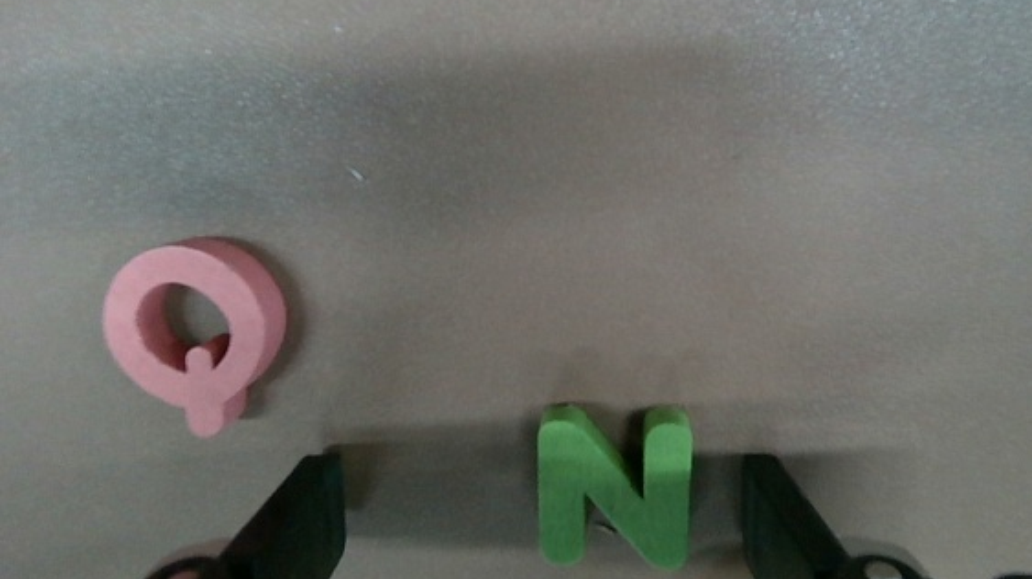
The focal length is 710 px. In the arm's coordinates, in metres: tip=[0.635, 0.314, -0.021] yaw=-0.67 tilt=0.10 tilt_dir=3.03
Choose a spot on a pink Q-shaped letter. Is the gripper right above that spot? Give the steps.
Pink Q-shaped letter: at (206, 380)
Where the gripper would land: (544, 466)
Offset right in the image ≈ -0.063 m
Offset up in the image ≈ 0.031 m
Image right, in the arm's axes = (cos(yaw), sin(yaw)) = (cos(-0.67), sin(-0.67)) = (0.784, -0.621)
Image up, in the arm's axes = (-sin(yaw), cos(yaw)) = (0.621, 0.784)
Move = offset right * image right + offset up * image up = -0.063 * (0.784, -0.621) + 0.031 * (0.621, 0.784) = (-0.030, 0.063) m
Target = tip + move = (0.635, 0.314) + (-0.030, 0.063) = (0.605, 0.377) m
Distance to move = sqrt((-0.030)^2 + 0.063^2) = 0.070 m
Lined up (within 0.02 m)? 0.070 >= 0.02, so no
